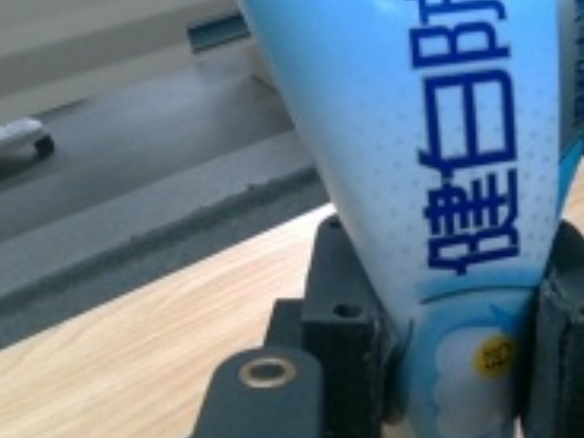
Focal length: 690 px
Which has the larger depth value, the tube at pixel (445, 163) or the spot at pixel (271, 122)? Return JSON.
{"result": "spot at pixel (271, 122)"}
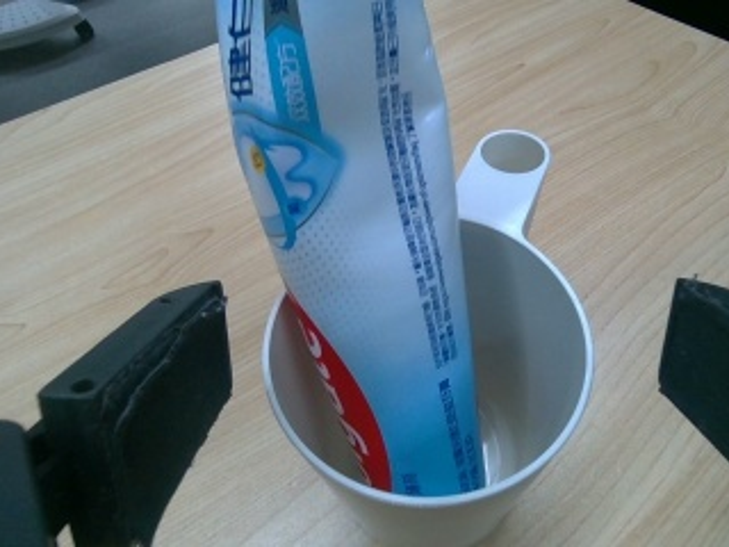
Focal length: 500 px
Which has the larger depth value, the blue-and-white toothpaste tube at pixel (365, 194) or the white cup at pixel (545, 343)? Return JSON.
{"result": "white cup"}
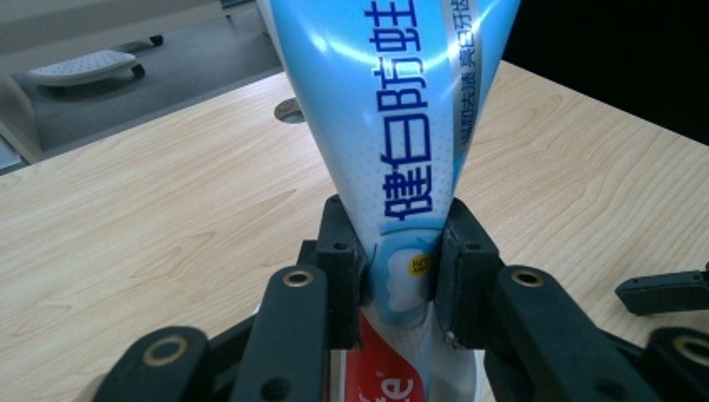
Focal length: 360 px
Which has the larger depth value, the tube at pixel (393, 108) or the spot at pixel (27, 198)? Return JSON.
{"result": "spot at pixel (27, 198)"}
